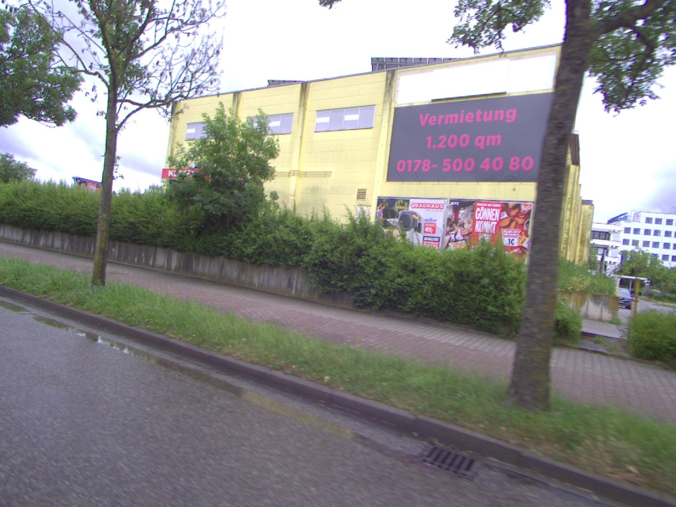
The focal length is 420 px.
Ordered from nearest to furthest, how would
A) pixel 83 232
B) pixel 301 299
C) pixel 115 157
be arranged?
pixel 115 157 → pixel 301 299 → pixel 83 232

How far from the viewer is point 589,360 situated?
8172mm

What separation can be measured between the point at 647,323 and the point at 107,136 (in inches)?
475

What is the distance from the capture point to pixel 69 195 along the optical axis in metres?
21.2

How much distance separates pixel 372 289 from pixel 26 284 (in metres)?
8.09

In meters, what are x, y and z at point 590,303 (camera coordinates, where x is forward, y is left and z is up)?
(16.24, -9.88, -1.87)

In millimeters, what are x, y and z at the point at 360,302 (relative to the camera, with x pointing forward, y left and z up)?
(11916, -644, -1365)

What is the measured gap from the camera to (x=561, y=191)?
4.34m

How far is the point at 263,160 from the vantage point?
15.3 meters

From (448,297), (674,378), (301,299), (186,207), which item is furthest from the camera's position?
(186,207)

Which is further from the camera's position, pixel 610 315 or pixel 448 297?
pixel 610 315

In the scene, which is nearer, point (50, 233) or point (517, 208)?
point (517, 208)

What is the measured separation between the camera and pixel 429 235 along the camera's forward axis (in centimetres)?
1981

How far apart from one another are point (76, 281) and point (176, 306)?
311 cm

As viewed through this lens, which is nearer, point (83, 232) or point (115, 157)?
point (115, 157)

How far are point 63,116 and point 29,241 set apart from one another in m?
10.9

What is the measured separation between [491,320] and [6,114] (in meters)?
17.8

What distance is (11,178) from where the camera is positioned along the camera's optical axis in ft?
88.0

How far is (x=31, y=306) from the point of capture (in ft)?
26.8

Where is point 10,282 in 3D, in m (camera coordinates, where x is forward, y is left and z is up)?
(9.37, 7.36, -0.63)

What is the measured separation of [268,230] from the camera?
14019 mm

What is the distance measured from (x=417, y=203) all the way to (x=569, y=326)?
1169 centimetres

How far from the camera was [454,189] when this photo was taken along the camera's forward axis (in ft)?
69.9
